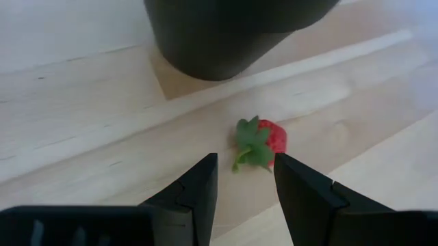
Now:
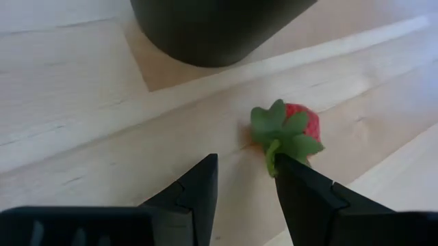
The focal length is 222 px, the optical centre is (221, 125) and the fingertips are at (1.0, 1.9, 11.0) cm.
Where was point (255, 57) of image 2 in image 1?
[250, 71]
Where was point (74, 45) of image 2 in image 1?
[110, 67]
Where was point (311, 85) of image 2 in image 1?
[295, 93]
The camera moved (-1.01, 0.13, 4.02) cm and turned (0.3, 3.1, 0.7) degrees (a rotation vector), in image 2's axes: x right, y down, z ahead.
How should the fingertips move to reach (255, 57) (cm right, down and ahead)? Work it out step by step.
In image 1: (250, 71)
Lens distortion: small
Corrected for the turn = (250, 71) rotated by (-0.3, -3.1, -0.7) degrees = (237, 72)
Shift in x = 237 - 255 = -18 px
Pixels from centre = 237 - 221 = 16 px
Depth = (focal length · move right - pixels from centre · move ahead) / shift = (222 · (-1.01) - 16 · 4.02) / (-18) = (-224.22 - 64.32) / (-18) = -288.54 / (-18) = 16.0 cm
Right of the camera = (x - centre x) · depth / focal length = (255 - 221) · 16.0 / 222 = 2.5 cm
Down from the camera = (y - centre y) · depth / focal length = (57 - 125) · 16.0 / 222 = -4.9 cm
Offset = (right, down, depth) - fingertips = (2.5, -4.9, 16.0) - (1.0, 1.9, 11.0) = (1.5, -6.8, 5.0) cm
Would closing now pinch that exact spot? no
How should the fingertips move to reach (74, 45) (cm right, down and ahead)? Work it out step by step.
In image 1: (110, 67)
Lens distortion: small
Corrected for the turn = (110, 67) rotated by (-0.3, -3.1, -0.7) degrees = (94, 68)
Shift in y = 68 - 45 = 23 px
Pixels from centre = 68 - 125 = -57 px
Depth = (focal length · move down - pixels from centre · move ahead) / shift = (222 · 0.13 - (-57) · 4.02) / 23 = (28.86 - (-229.14)) / 23 = 258 / 23 = 11.2 cm
Right of the camera = (x - centre x) · depth / focal length = (74 - 221) · 11.2 / 222 = -7.4 cm
Down from the camera = (y - centre y) · depth / focal length = (45 - 125) · 11.2 / 222 = -4.0 cm
Offset = (right, down, depth) - fingertips = (-7.4, -4.0, 11.2) - (1.0, 1.9, 11.0) = (-8.4, -5.9, 0.2) cm
Would closing now pinch that exact spot? no
